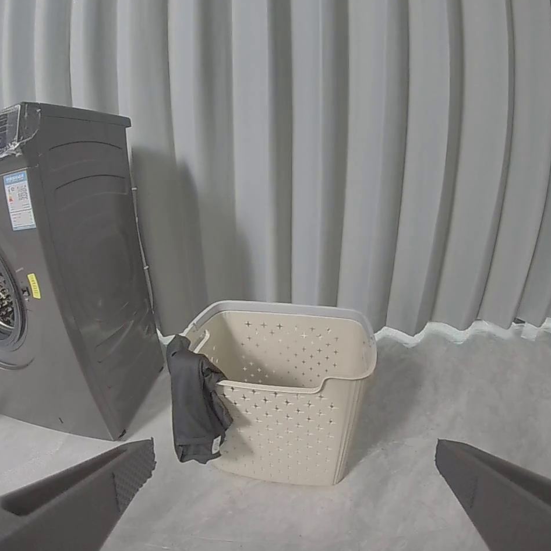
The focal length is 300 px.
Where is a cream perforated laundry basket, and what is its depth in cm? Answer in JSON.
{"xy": [293, 393], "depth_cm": 51.9}
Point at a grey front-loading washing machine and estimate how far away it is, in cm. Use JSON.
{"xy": [42, 264], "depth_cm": 50.5}
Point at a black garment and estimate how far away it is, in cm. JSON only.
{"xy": [196, 396], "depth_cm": 50.4}
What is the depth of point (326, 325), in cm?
72.4
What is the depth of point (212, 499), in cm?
60.7
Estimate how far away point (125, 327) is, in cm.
80.3
